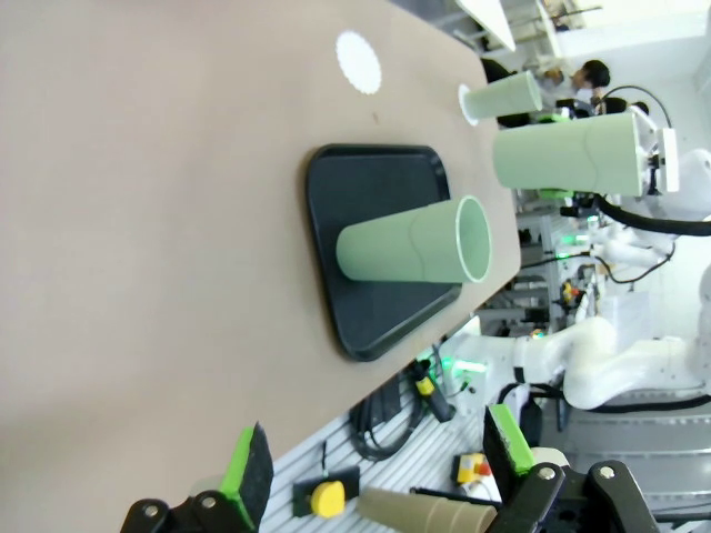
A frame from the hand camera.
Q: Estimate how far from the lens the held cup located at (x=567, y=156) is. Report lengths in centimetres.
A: The held cup located at (x=567, y=156) has a depth from the camera of 35.2 cm.
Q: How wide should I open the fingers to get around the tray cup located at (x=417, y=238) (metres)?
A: For the tray cup located at (x=417, y=238), the width is 0.072 m.
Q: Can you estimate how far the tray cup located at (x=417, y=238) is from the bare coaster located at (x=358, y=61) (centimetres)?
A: From the bare coaster located at (x=358, y=61) to the tray cup located at (x=417, y=238) it is 30.7 cm.
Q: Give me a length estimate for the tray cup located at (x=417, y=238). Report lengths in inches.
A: Measured end to end, the tray cup located at (x=417, y=238) is approximately 6.9 in.
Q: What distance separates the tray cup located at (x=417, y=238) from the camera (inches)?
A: In camera coordinates, the tray cup located at (x=417, y=238) has a depth of 15.2 in.
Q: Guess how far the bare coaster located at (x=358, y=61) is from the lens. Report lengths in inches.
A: Seen from the camera, the bare coaster located at (x=358, y=61) lies at a depth of 20.7 in.
